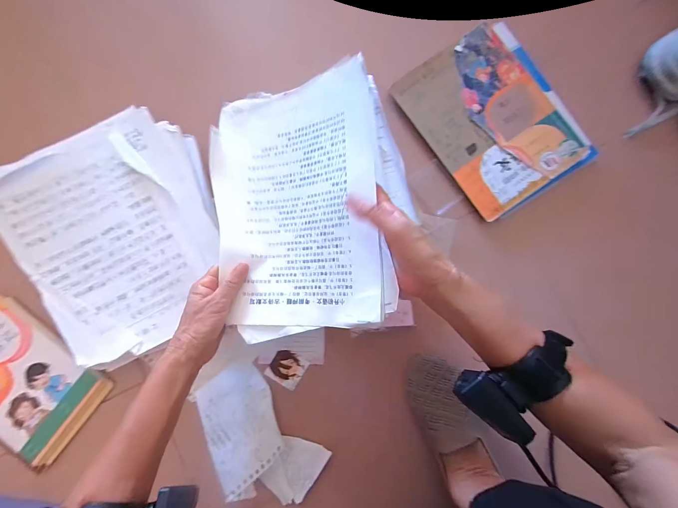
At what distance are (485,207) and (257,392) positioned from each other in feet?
1.399

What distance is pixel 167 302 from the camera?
40.7 cm

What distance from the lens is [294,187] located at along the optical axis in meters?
0.375

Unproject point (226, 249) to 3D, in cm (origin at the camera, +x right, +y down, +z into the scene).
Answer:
(-14.2, -0.6, 36.8)

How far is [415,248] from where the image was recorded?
274 millimetres

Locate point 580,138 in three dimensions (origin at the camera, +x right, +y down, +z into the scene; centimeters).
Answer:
(36.4, -17.4, 43.9)

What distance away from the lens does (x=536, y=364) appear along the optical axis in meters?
0.254

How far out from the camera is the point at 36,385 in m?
0.409

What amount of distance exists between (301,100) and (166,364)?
0.345m

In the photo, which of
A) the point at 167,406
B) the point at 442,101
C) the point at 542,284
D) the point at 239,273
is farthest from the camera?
the point at 542,284

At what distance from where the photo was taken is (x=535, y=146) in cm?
42.9

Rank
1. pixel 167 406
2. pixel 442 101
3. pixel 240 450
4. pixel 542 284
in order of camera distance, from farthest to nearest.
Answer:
pixel 542 284 > pixel 442 101 > pixel 240 450 > pixel 167 406

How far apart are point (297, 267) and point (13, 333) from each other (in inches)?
16.95

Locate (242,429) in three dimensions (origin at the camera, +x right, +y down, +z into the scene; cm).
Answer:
(-13.3, 24.2, 39.9)

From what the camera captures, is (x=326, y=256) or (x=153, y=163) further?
(x=153, y=163)

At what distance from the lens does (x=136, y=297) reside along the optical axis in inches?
15.91

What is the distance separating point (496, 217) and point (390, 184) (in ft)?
0.532

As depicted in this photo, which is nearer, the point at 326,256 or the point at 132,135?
the point at 326,256

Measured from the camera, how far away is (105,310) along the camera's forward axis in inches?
15.55

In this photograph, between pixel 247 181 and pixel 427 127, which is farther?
pixel 427 127

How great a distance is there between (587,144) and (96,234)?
2.375 ft

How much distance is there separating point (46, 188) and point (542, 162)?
0.708 meters

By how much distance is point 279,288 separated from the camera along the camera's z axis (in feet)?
1.204
